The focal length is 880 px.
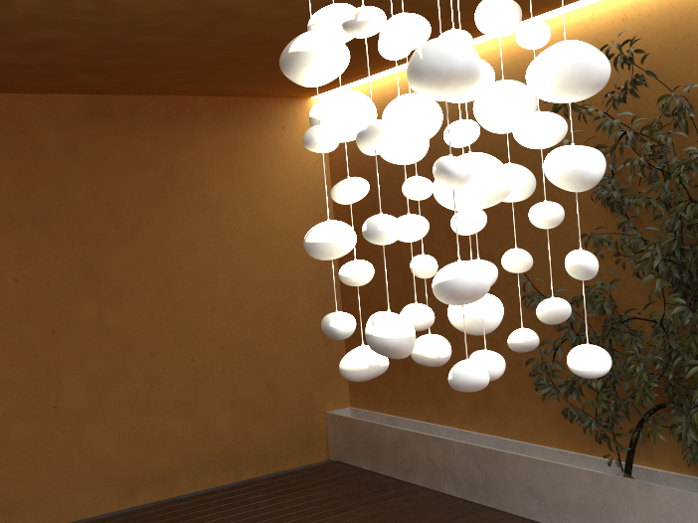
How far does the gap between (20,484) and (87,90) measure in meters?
2.76

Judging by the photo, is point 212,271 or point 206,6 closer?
point 206,6

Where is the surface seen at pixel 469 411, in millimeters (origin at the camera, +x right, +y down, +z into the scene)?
(842, 1045, 6156)

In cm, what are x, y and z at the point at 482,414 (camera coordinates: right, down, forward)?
(92, 105, 605)

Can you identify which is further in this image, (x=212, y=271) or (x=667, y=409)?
(x=212, y=271)

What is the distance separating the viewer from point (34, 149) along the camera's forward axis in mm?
6044

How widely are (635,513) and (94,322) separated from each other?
149 inches

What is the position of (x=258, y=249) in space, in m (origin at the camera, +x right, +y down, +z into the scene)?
(-0.72, -0.10, 6.99)

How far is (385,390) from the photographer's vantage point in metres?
6.98

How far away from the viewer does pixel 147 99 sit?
651 cm

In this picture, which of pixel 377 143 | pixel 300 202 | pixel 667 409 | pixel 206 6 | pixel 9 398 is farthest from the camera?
pixel 300 202

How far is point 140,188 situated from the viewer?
21.2 feet

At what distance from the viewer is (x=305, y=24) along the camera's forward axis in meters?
4.86

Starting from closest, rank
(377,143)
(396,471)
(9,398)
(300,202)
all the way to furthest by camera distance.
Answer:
(377,143) < (9,398) < (396,471) < (300,202)

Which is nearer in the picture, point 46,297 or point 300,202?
point 46,297

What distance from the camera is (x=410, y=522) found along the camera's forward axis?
549 centimetres

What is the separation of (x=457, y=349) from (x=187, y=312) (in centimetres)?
205

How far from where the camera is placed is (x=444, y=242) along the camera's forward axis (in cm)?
623

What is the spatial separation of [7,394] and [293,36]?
10.1 ft

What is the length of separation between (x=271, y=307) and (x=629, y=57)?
352cm

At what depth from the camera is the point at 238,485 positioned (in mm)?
6666

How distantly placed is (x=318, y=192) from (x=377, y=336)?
224 inches

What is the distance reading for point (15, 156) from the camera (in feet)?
19.6
